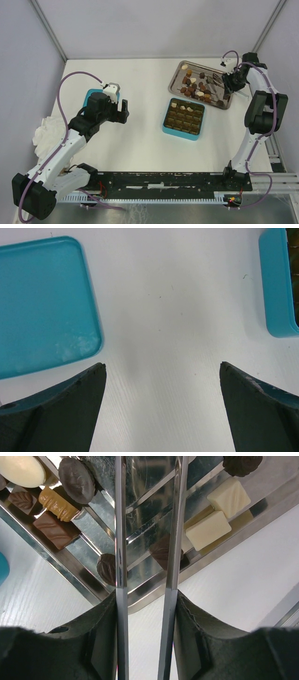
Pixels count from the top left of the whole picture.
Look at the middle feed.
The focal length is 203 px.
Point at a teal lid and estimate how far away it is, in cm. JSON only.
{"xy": [24, 307], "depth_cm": 29.5}
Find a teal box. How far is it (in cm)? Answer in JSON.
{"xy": [273, 284], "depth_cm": 30.2}
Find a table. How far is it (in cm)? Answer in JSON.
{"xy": [173, 298], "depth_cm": 31.6}
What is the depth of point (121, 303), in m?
0.31
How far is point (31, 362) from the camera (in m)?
0.29
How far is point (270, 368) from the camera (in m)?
0.32
